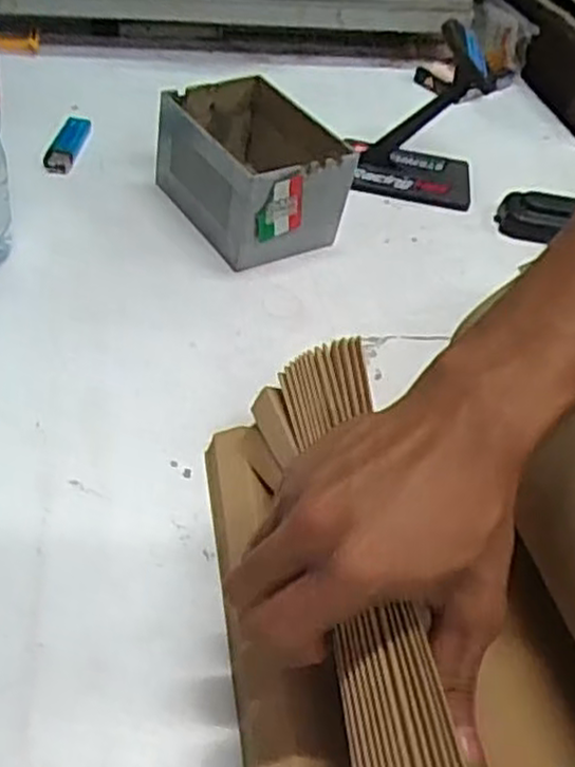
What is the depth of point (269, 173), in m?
0.59
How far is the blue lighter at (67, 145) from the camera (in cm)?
70.5
